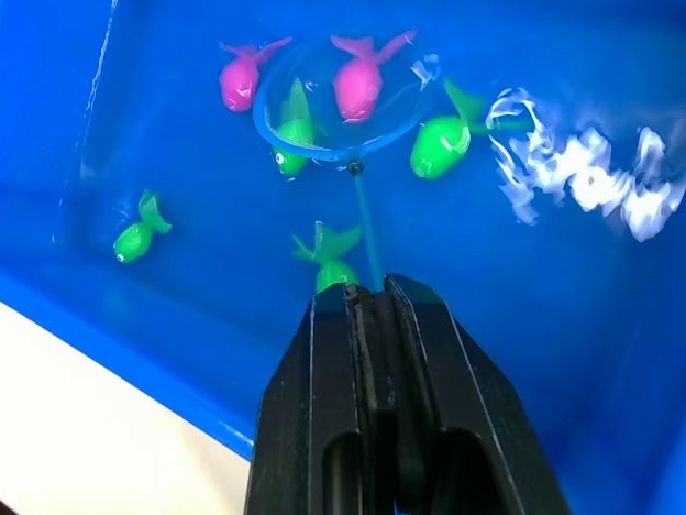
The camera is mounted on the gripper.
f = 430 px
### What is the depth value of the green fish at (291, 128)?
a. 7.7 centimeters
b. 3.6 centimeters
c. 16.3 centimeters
c

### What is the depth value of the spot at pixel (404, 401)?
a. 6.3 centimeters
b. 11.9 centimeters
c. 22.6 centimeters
a

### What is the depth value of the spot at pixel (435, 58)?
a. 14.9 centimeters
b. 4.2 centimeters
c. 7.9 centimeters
a

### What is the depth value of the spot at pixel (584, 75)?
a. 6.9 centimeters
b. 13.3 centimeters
b

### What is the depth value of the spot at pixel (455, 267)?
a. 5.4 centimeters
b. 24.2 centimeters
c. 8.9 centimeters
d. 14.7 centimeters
d

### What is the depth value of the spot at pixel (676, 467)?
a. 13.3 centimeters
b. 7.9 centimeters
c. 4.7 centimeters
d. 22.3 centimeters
b

